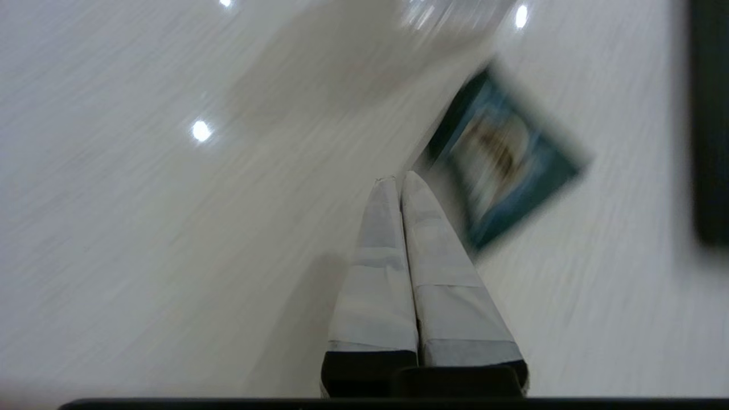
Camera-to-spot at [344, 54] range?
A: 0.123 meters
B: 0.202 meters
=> B
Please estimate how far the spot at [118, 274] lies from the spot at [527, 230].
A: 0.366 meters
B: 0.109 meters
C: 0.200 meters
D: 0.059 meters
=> C
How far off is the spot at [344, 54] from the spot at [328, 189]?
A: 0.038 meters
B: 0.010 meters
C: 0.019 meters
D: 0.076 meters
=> D
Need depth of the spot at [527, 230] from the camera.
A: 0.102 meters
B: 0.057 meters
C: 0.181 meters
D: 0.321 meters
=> C
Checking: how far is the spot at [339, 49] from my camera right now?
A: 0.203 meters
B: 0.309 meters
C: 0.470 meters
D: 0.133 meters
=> A
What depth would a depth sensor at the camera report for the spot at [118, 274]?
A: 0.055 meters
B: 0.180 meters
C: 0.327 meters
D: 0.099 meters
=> B
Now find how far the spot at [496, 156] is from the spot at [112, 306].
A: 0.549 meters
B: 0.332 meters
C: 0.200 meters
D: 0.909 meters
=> C
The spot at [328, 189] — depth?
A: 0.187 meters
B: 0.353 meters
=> A
